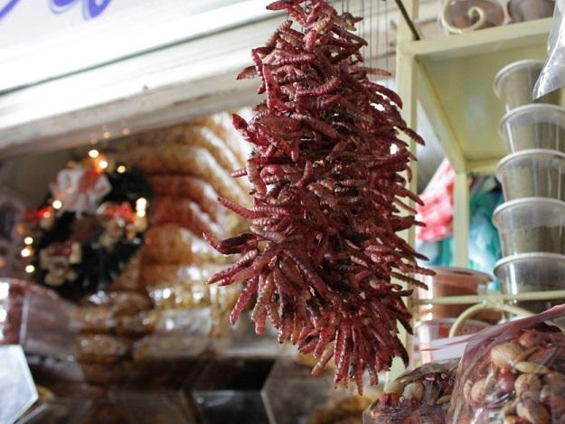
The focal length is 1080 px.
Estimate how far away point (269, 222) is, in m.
1.00
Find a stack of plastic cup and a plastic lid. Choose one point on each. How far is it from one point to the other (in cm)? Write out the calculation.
Stack of plastic cup: at (532, 186), depth ≈ 126.3 cm
Plastic lid: at (532, 206), depth ≈ 124.8 cm
Gap across the image ≈ 2.4 cm
Depth gap = 126.3 - 124.8 = 1.5 cm
Total distance = √(gap across the image² + depth gap²) = √(2.4² + 1.5²) = 2.8 cm
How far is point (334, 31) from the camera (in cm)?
112.4
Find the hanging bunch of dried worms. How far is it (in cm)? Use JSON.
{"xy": [324, 198], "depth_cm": 100.7}
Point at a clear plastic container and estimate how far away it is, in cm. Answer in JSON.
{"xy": [535, 277], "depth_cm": 122.8}
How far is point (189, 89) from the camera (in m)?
1.84
